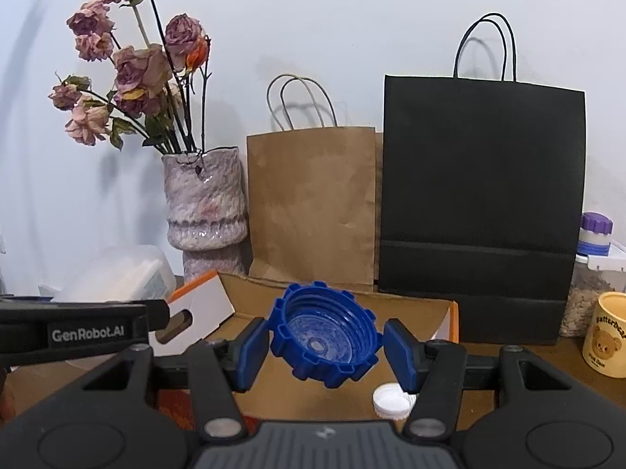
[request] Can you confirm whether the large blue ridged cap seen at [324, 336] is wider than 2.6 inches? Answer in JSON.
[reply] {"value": false}
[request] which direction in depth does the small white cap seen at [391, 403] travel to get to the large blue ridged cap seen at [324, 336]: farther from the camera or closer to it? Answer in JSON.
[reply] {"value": "closer"}
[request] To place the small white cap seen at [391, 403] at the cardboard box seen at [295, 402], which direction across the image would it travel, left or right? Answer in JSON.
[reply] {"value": "left"}
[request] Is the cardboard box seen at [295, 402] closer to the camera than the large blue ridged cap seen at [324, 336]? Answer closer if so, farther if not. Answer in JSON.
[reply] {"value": "farther"}
